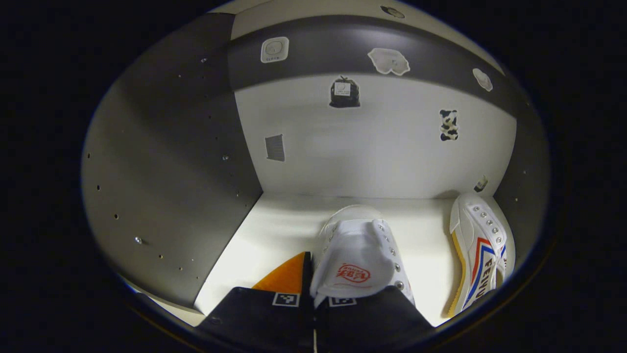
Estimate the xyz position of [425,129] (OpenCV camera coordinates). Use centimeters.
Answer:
(14.5, -7.3, 15.5)

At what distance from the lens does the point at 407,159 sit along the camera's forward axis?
0.189 m

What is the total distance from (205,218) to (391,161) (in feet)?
0.838

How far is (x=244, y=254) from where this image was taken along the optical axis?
0.169 meters

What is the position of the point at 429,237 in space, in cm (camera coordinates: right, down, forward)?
(15.6, 8.9, 15.4)

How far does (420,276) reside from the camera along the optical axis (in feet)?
0.363

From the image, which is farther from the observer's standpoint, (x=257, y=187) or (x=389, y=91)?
(x=257, y=187)

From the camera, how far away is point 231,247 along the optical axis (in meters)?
0.178

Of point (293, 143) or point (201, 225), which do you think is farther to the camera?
point (293, 143)

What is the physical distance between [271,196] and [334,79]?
23.2cm

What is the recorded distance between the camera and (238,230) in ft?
0.678

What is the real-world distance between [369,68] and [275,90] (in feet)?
0.395

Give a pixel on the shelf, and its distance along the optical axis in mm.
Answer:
[275,230], 206 mm

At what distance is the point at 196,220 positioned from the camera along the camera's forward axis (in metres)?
0.136

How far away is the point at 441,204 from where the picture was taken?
0.200 m

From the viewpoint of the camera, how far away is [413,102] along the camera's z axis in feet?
0.455

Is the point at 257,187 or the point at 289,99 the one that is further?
the point at 257,187

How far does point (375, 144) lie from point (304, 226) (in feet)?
0.517
